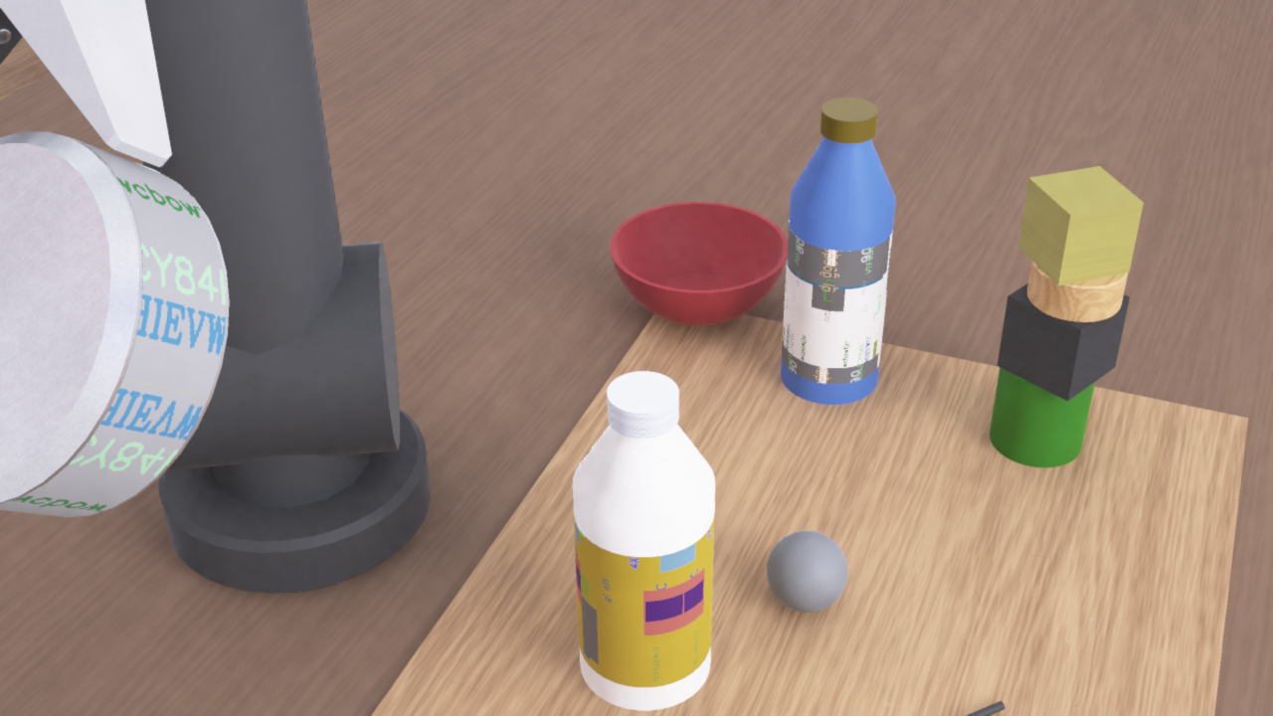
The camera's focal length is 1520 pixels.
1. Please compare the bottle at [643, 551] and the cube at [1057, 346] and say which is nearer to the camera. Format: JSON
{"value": "bottle"}
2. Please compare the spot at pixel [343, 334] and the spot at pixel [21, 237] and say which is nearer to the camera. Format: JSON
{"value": "spot at pixel [21, 237]"}
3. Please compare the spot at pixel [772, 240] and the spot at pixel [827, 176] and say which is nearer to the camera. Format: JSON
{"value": "spot at pixel [827, 176]"}
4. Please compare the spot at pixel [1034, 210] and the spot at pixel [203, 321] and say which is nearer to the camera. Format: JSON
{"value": "spot at pixel [203, 321]"}
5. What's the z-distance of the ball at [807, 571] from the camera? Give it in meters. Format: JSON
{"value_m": 0.728}
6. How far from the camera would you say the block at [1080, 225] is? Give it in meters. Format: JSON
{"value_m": 0.753}
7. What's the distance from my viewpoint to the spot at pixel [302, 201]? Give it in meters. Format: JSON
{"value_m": 0.682}
